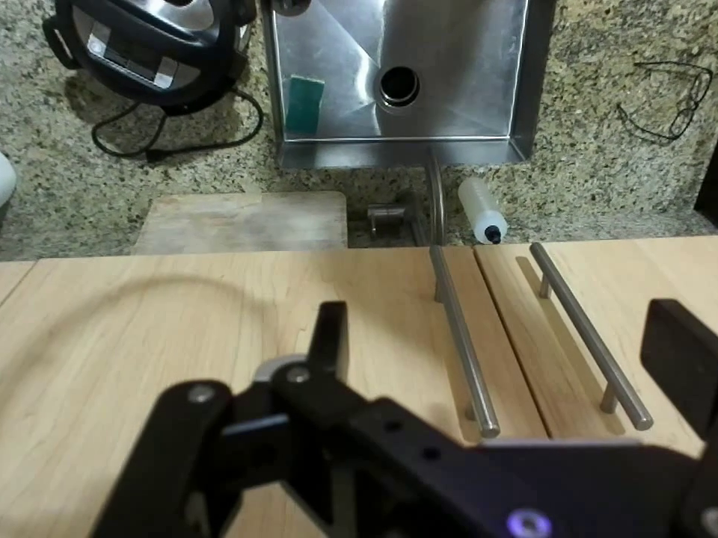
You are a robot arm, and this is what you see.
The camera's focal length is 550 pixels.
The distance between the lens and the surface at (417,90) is 117.9 cm.
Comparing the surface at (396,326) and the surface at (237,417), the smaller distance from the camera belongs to the surface at (237,417).
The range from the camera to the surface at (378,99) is 118.2 cm.
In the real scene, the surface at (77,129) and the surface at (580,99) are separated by 94.3 cm, point to point.
